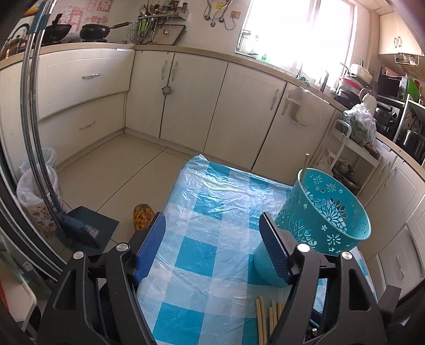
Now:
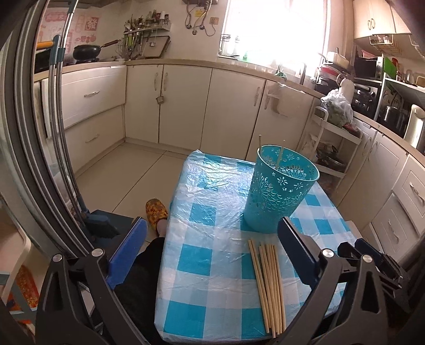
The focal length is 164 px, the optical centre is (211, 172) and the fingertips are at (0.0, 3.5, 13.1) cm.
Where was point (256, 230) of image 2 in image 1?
[268, 283]
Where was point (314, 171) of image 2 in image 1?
[361, 215]
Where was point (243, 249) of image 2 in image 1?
[248, 312]
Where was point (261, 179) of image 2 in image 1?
[298, 229]
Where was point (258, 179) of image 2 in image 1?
[294, 227]
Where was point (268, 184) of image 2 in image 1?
[309, 239]
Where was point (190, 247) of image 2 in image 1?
[172, 307]
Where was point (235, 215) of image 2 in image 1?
[242, 260]
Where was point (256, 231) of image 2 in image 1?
[268, 284]
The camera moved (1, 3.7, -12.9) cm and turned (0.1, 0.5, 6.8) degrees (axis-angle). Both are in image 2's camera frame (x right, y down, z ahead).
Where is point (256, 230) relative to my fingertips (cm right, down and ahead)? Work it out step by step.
Match in image 1: (268, 283)
Lens distortion: too large to triangulate
Depth by eye ~ 33.2 cm
Right of the camera ~ 9.9 cm
Down from the camera ~ 12.7 cm
Offset = (right, down, depth) - fingertips = (9.9, 12.7, 33.2) - (0.0, 3.5, 13.1) = (9.9, 9.2, 20.1) cm
Between the fingers? no
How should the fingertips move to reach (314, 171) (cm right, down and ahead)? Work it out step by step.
Match in image 1: (361, 215)
Lens distortion: too large to triangulate
Depth by eye ~ 28.1 cm
Right of the camera ~ 20.7 cm
Down from the camera ~ -0.1 cm
Offset = (right, down, depth) - fingertips = (20.7, -0.1, 28.1) - (0.0, 3.5, 13.1) = (20.7, -3.6, 15.0) cm
Between the fingers? no
